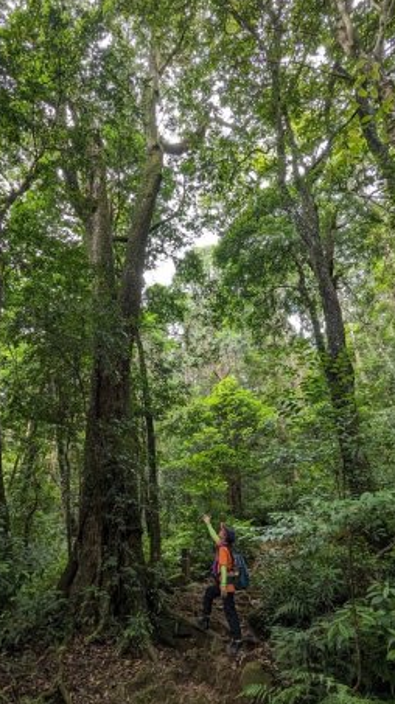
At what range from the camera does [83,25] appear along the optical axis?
6740 mm

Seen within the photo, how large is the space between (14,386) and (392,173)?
667cm

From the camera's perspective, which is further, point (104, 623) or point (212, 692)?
point (104, 623)

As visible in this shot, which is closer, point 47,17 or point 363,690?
point 363,690

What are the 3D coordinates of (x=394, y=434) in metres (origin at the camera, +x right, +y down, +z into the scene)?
(3.65, 1.56, 7.80)

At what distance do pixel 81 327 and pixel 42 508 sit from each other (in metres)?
4.89

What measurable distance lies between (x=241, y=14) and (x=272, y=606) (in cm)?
1034

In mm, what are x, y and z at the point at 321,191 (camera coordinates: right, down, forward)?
(2982, -3865, 10516)

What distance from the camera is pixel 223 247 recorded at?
11419mm

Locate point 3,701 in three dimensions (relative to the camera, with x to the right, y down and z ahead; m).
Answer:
(-2.07, 3.75, 4.02)

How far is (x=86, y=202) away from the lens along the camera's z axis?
8.22m

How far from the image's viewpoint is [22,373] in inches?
306

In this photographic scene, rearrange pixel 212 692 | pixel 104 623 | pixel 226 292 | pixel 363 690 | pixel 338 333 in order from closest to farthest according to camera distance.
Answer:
1. pixel 363 690
2. pixel 212 692
3. pixel 104 623
4. pixel 338 333
5. pixel 226 292

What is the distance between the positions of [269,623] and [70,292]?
5.88 m

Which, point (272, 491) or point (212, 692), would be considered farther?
point (272, 491)

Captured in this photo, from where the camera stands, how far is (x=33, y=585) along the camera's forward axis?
619cm

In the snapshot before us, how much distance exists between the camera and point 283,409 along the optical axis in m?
5.53

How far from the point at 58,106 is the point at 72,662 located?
310 inches

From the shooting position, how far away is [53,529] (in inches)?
374

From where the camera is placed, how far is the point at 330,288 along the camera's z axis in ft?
31.1

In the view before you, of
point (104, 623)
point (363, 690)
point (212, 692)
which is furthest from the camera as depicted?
point (104, 623)

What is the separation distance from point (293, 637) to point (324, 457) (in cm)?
236

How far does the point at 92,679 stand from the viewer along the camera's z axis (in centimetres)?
458
